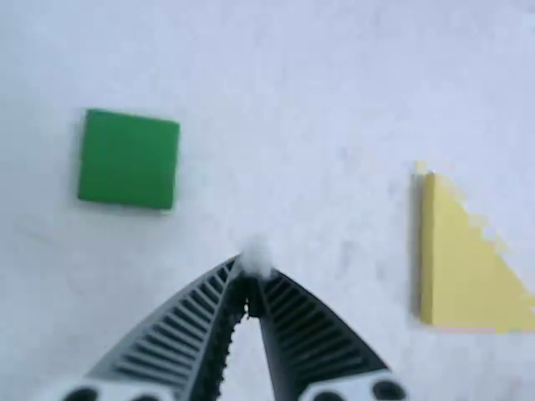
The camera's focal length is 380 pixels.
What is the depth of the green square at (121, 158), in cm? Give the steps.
Actual span ≈ 3.6 cm
Edges: (80, 153), (176, 165)
Span in the image = √((176 − 80)² + (165 − 153)²) = 97 px
Depth = focal length × actual span ÷ span in the image = 380 × 3.6 ÷ 97 = 14.1 cm
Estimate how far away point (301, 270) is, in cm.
16.7
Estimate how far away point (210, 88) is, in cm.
16.8
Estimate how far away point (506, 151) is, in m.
0.194
